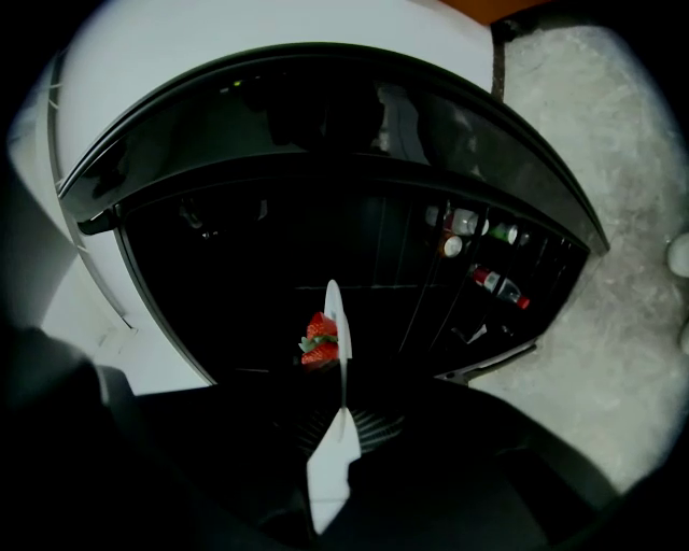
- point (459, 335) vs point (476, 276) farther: Point (476, 276).
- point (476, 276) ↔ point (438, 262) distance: 13.6 centimeters.
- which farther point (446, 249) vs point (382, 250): Point (382, 250).
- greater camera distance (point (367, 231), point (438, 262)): Point (438, 262).
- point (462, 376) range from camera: 39.0 centimeters.
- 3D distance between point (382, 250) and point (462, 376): 46.1 centimeters.
